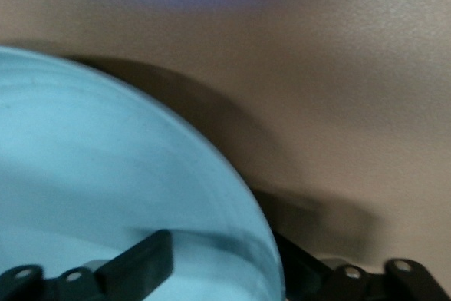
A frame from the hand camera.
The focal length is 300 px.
What's the vertical misalignment between the gripper heading and the blue plate @ column 98, row 167, seen in the wrist cam? Up by 0.044m.
The blue plate @ column 98, row 167 right of the gripper? No.
